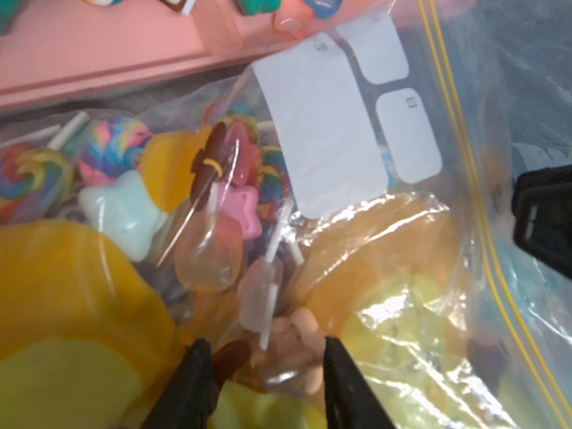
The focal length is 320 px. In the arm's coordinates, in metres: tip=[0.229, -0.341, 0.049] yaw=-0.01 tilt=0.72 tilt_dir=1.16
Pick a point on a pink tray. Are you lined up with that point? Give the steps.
Pink tray: pixel (75, 48)
Spot straight below the gripper: (268, 355)
Error right in the picture ≈ -0.066 m
Error up in the picture ≈ 0.096 m
Picture right, in the arm's axes = (cos(yaw), sin(yaw)) = (cos(-0.01), sin(-0.01)) = (1.000, -0.010)
Picture up, in the arm's axes = (-sin(yaw), cos(yaw)) = (0.010, 1.000)
Move = error right × picture right + error up × picture up = -0.066 × (1.000, -0.010) + 0.096 × (0.010, 1.000) = (-0.065, 0.097) m
Target = tip + move = (0.229, -0.341) + (-0.065, 0.097) = (0.164, -0.244) m
Length of the move = √((-0.065)² + 0.097²) = 0.117 m
Lined up (within 0.02 m)? 0.117 ≥ 0.02, so no
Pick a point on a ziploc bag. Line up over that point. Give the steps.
Ziploc bag: pixel (314, 176)
Spot straight below the gripper: (268, 355)
Error right in the picture ≈ 0.009 m
Error up in the picture ≈ 0.049 m
Picture right, in the arm's axes = (cos(yaw), sin(yaw)) = (cos(-0.01), sin(-0.01)) = (1.000, -0.010)
Picture up, in the arm's axes = (-sin(yaw), cos(yaw)) = (0.010, 1.000)
Move = error right × picture right + error up × picture up = 0.009 × (1.000, -0.010) + 0.049 × (0.010, 1.000) = (0.009, 0.049) m
Target = tip + move = (0.229, -0.341) + (0.009, 0.049) = (0.238, -0.292) m
Length of the move = √(0.009² + 0.049²) = 0.050 m
Lined up to begin with (within 0.02 m)? 0.050 ≥ 0.02, so no
